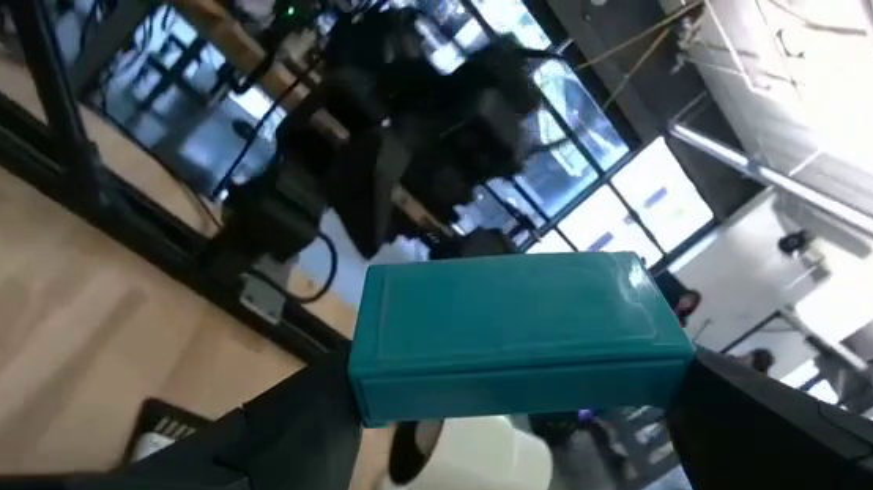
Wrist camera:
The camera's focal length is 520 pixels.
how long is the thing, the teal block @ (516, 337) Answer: 2.4 in
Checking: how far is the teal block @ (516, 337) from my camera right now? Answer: 3.8 in
